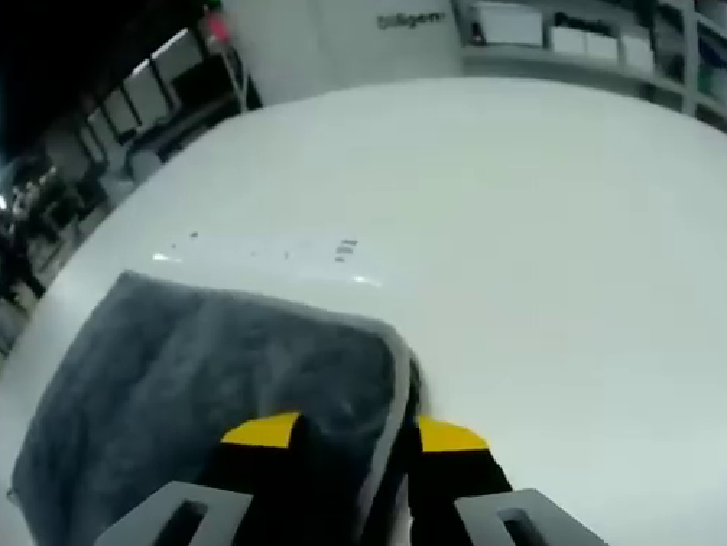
**Question:** Please tell me the depth of pixel x=302, y=260 as seen from the camera. Report lengths in millimetres.
**Answer:** About 232 mm.

**Question:** Give the 3D distance separating pixel x=393, y=367 and pixel x=127, y=168. Report lengths in millimetres.
**Answer:** About 2438 mm.

**Question:** Guess how far pixel x=414, y=379 is from the lens. Report lengths in millimetres.
**Answer:** About 135 mm.

**Question:** How far does pixel x=523, y=254 lie from the point of view of this shot, in millimetres?
**Answer:** About 186 mm.

**Question:** From where the camera stands, is pixel x=127, y=168 or pixel x=364, y=155 closer?
**Answer:** Pixel x=364, y=155.

**Question:** Checking: how far is pixel x=393, y=367 from my camera right now, in millimetres?
**Answer:** About 140 mm.

